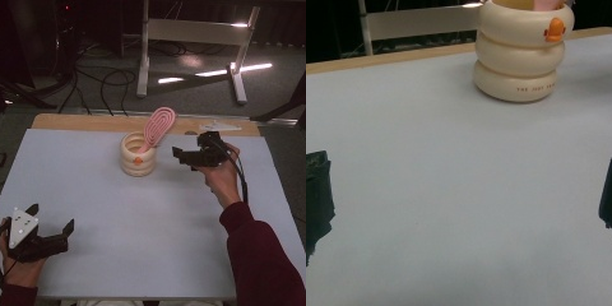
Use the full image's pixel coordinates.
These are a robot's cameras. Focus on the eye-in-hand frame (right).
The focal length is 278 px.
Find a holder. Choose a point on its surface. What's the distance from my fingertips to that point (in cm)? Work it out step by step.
Where the fingertips would meet: pixel (463, 171), depth: about 11.4 cm
Holder: pixel (522, 54), depth: about 28.9 cm
Forward = object depth - fingertip depth = 28.9 - 11.4 = 17.5 cm
Right of the fingertips: about 7.6 cm
Down from the fingertips: about -11.1 cm
Distance = sqrt(forward^2 + right^2 + down^2) = sqrt(17.5^2 + 7.6^2 + (-11.1)^2) = 22.1 cm
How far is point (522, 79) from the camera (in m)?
0.306
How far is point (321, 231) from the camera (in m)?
0.080
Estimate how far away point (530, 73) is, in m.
0.300
